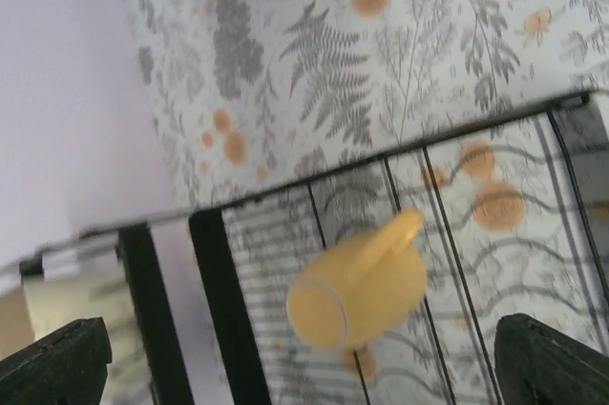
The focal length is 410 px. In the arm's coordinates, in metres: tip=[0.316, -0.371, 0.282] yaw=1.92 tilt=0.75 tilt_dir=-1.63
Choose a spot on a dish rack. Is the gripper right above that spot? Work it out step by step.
Dish rack: pixel (523, 184)
Where the gripper would land: (543, 185)
Error right in the image: about -0.014 m
Error up in the image: about 0.000 m
Image right, in the arm's axes = (cos(yaw), sin(yaw)) = (cos(1.92), sin(1.92)) = (-0.342, 0.940)
Image up, in the arm's axes = (-sin(yaw), cos(yaw)) = (-0.940, -0.342)
Move = error right * image right + error up * image up = -0.014 * (-0.342, 0.940) + 0.000 * (-0.940, -0.342) = (0.005, -0.013) m
New position = tip + move = (0.316, -0.371) + (0.005, -0.013) = (0.321, -0.384) m
Distance to move = sqrt(0.005^2 + (-0.013)^2) = 0.014 m
Lined up (within 0.02 m)? 0.014 < 0.02, so yes
